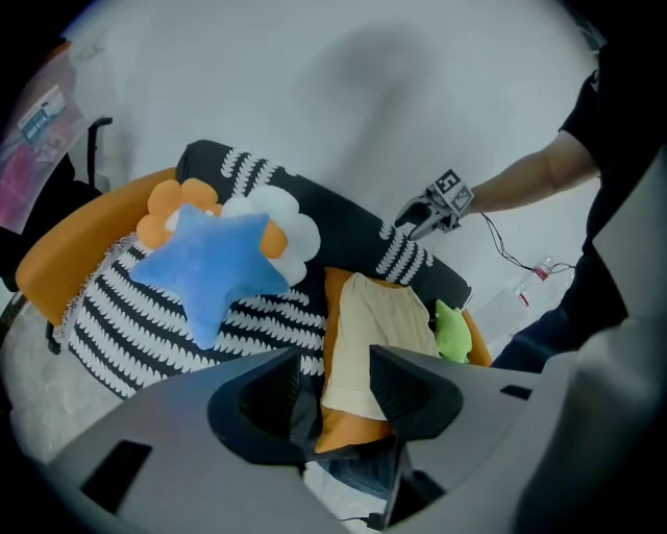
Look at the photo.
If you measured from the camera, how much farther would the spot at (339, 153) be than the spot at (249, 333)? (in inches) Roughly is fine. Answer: 5 in.
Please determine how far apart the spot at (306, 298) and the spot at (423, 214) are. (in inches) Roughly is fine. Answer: 17 in.
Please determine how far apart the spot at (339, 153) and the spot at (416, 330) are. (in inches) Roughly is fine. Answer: 24 in.
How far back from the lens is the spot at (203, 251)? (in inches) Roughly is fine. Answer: 10 in.
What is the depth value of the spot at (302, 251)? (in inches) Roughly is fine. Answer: 20 in.
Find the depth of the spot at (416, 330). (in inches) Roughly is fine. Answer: 17 in.
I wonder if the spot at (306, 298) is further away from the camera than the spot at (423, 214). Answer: Yes.
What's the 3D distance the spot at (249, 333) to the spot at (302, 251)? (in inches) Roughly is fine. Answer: 11 in.
